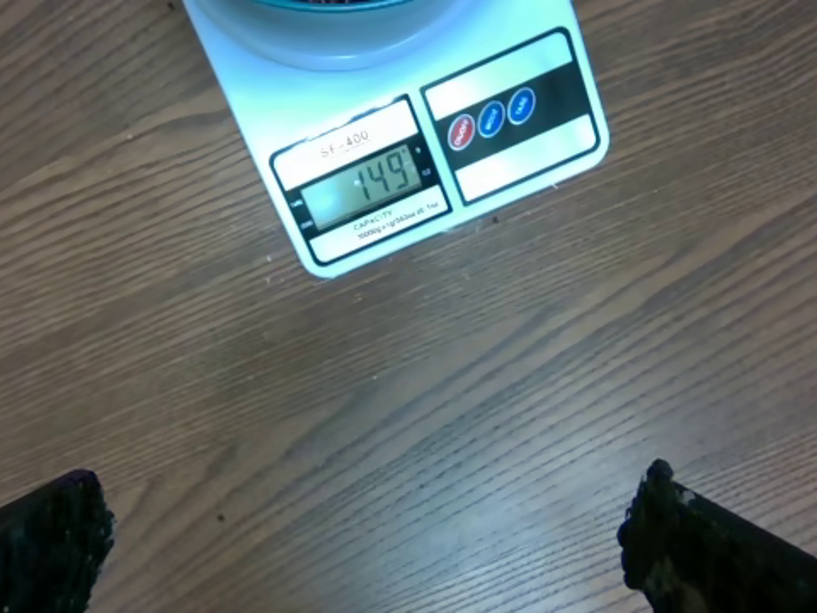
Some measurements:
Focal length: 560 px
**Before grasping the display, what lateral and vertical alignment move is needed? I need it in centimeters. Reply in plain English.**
You'd go 0.2 cm to the right and 1.4 cm up.

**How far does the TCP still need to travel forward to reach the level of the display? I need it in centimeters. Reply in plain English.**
Estimated 18.2 cm.

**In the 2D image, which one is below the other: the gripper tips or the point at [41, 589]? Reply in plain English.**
The point at [41, 589] appears below the gripper tips in the 2D image.

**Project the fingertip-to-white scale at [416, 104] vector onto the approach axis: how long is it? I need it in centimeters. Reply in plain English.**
18.8 cm or so.

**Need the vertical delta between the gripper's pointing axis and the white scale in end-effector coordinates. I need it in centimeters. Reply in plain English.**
4.6 cm up.

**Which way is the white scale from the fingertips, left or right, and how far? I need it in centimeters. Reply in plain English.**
Best guess: 1.7 cm to the right.

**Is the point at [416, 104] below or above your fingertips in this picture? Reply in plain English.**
In the picture, the point at [416, 104] is above the fingertips.

